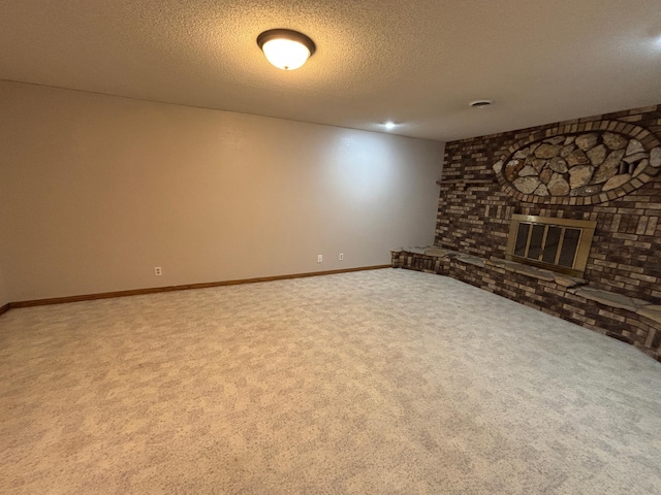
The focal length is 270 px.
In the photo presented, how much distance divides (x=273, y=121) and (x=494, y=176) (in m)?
3.59

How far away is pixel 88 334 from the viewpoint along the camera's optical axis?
2480mm

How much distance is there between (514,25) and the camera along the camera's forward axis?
158cm

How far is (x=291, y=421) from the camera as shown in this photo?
1.63 metres

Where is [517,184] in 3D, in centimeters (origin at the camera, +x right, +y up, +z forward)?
(284, 96, 412)

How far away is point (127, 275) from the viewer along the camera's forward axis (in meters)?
3.40

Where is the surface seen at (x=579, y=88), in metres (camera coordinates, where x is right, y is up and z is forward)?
(2.21, 1.41, 2.40)

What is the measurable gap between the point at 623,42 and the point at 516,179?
8.68ft

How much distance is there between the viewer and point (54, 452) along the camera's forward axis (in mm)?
1385

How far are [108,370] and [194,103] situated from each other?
294 centimetres

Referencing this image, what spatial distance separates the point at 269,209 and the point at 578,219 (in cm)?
411

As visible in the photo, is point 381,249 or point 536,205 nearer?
point 536,205

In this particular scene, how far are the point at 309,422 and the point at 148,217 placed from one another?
3.12 m

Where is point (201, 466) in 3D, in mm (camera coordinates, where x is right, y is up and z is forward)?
(-634, -1082, 1338)

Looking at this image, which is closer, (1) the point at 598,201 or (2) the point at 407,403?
(2) the point at 407,403

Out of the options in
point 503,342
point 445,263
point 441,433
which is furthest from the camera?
point 445,263

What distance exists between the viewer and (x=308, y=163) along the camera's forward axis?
4.15m

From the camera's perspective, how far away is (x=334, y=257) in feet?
15.3

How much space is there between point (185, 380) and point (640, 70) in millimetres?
4083

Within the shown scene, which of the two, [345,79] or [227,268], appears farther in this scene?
[227,268]

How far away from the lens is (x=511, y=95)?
2637 millimetres

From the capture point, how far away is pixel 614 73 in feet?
6.94

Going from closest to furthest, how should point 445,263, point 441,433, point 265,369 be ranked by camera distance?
point 441,433 → point 265,369 → point 445,263
